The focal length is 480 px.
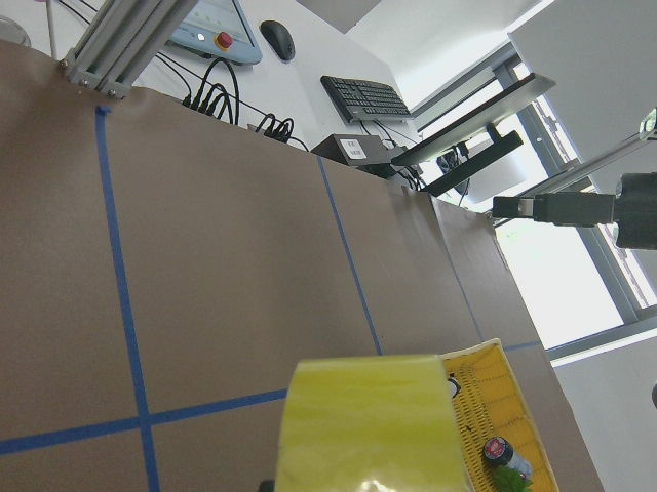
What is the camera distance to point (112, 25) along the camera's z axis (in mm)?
471

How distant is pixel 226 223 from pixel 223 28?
546mm

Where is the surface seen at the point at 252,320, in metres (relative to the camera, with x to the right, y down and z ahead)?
(-0.091, 0.086, 0.568)

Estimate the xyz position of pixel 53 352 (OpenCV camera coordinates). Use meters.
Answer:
(-0.227, 0.086, 0.393)

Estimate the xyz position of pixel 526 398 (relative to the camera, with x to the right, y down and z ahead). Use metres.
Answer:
(0.448, 0.341, 1.080)

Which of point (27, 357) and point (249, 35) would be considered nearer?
point (27, 357)

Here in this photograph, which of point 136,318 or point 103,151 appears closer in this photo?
point 136,318

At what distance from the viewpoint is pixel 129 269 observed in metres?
0.478

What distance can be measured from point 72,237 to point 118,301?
7.4 centimetres

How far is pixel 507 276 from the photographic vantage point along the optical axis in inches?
53.74

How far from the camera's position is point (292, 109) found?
1.075 m

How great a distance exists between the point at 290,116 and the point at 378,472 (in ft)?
3.233

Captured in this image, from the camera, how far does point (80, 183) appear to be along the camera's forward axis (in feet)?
1.569

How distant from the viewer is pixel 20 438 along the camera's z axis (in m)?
0.349

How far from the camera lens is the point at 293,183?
757mm

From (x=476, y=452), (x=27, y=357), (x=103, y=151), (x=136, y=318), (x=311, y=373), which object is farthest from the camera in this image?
(x=476, y=452)

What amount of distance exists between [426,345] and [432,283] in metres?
0.168

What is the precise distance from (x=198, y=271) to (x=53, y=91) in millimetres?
242

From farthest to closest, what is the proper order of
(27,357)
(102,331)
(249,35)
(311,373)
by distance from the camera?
(249,35) > (102,331) > (27,357) > (311,373)

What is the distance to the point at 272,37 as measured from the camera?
3.713 ft

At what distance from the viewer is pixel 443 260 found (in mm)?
1073

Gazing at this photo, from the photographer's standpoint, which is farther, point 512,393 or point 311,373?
point 512,393
